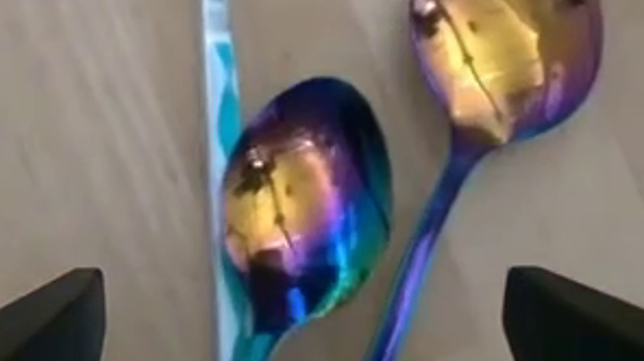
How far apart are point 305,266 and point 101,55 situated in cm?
6.4

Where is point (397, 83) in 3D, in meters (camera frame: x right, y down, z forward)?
(0.016, -0.021, 0.157)

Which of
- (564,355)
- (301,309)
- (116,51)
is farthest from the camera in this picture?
(116,51)

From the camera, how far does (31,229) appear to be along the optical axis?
13.5 centimetres

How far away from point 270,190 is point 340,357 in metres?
0.039

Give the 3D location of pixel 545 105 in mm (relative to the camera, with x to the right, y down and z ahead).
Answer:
(44, -15, 148)

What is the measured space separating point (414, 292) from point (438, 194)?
21 millimetres

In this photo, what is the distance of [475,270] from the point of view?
15.3 cm

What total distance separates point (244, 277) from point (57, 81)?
0.192 ft

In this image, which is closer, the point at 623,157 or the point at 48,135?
the point at 48,135

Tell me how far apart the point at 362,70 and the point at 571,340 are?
0.081 metres

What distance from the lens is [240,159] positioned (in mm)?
133

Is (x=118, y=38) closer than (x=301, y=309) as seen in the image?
No

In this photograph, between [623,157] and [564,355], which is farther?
[623,157]

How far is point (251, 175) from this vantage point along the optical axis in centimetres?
13.0

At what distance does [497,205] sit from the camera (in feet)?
0.514

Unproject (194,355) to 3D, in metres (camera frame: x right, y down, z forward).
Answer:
(-0.026, 0.035, 0.138)

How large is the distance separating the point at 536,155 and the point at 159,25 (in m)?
0.087

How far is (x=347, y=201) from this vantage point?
13.1 cm

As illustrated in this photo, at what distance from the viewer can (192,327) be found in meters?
0.139

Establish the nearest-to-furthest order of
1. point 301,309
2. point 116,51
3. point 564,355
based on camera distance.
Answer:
1. point 564,355
2. point 301,309
3. point 116,51

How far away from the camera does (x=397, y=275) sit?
0.147 m

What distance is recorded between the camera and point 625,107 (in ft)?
0.550
